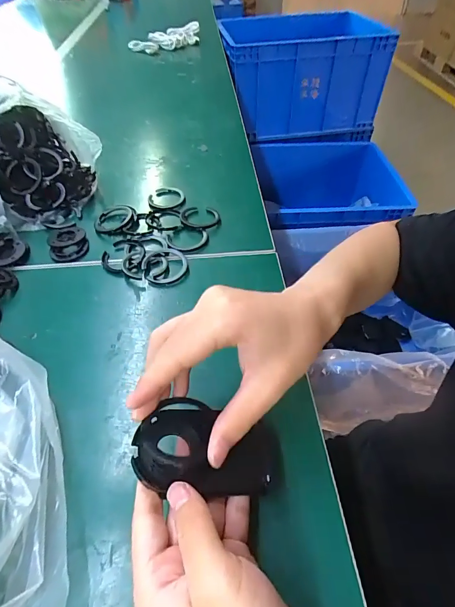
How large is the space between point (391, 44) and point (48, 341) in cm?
134.3

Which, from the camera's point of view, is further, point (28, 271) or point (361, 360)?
point (361, 360)

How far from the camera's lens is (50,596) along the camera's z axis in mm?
196

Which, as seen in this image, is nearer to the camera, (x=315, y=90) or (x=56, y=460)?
(x=56, y=460)

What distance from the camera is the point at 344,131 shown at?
4.219 feet

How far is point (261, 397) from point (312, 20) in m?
1.262

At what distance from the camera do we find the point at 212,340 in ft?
0.650

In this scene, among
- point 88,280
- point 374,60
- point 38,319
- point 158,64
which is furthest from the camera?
point 374,60

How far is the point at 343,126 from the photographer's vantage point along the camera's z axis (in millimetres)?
1299

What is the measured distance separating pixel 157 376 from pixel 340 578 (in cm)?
16.7

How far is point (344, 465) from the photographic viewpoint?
491 millimetres

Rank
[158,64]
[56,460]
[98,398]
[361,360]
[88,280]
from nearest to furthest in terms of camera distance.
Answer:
1. [56,460]
2. [98,398]
3. [88,280]
4. [361,360]
5. [158,64]

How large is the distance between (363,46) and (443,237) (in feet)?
3.705

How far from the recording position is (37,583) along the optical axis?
203 millimetres

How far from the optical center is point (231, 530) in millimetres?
209

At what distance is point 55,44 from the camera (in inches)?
60.58

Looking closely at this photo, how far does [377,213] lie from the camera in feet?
3.174

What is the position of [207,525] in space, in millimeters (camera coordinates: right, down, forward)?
(-10, 113, 177)

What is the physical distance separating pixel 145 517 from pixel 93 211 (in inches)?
16.45

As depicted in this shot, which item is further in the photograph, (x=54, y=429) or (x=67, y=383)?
(x=67, y=383)

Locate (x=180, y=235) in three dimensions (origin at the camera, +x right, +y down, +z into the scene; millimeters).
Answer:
(-59, -85, 437)

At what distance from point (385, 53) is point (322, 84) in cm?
21.3

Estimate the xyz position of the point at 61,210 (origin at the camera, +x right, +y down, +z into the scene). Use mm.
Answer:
(-216, -121, 450)
